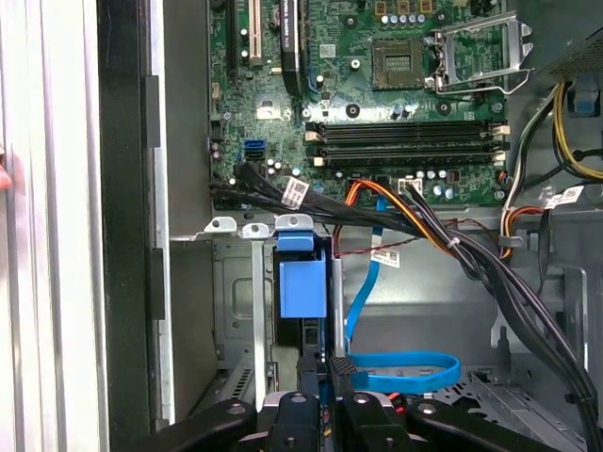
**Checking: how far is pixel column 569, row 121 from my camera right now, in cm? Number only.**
31.4

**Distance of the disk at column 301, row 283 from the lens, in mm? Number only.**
173

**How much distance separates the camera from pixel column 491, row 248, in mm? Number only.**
313

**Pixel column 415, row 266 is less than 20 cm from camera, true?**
No.

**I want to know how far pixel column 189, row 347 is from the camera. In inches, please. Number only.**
9.7

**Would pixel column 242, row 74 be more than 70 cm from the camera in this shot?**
No.

